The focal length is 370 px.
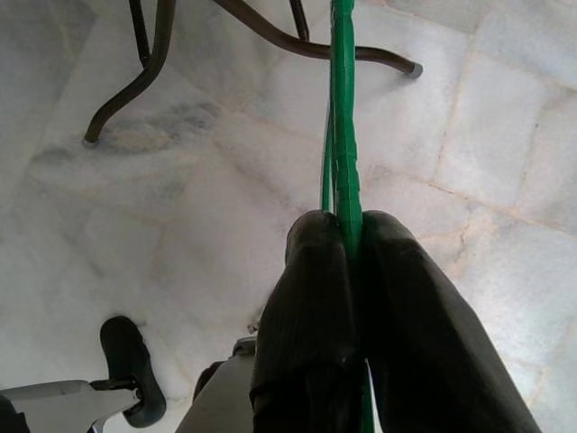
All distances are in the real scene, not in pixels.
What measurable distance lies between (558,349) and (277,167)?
21.63 inches

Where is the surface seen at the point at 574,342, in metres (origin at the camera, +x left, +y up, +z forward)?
(-0.463, -0.208, 0.586)

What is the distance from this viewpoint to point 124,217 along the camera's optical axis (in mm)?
649

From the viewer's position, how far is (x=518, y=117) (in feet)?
2.03

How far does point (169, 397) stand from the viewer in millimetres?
611

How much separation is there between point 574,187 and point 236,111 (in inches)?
23.27

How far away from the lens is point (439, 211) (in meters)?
0.62

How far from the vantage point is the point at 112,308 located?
0.64 m

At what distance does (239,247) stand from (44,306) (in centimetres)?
36.7

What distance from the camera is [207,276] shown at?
62.4 centimetres

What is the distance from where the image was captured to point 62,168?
67.0 centimetres

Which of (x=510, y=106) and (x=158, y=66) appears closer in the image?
(x=158, y=66)

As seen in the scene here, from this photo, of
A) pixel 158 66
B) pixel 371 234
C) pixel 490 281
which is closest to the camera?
pixel 371 234

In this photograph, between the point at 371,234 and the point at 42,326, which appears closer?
the point at 371,234

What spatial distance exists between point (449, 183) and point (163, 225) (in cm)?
50.0

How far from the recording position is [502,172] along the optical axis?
2.016 feet

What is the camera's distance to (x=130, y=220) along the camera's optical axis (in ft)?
2.12

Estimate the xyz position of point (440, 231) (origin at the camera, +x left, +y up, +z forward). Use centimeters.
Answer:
(-25.6, -3.0, 61.3)

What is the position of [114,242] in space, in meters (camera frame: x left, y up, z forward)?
(0.311, -0.051, 0.645)

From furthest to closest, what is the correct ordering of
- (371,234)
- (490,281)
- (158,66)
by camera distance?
(490,281) > (158,66) > (371,234)

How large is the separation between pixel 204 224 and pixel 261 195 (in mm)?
111

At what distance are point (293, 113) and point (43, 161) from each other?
1.553ft

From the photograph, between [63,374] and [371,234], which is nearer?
[371,234]
